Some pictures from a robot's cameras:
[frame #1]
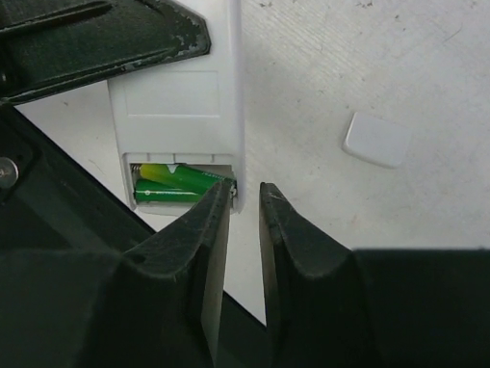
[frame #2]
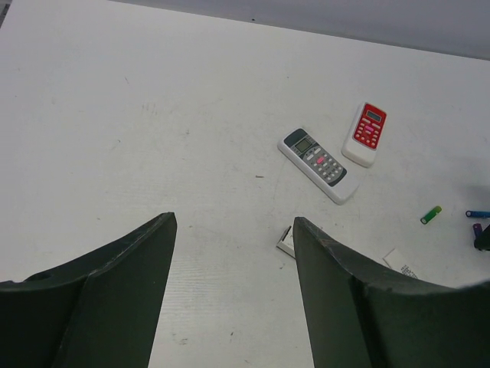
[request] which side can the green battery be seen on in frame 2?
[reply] right
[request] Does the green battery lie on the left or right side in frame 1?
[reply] left
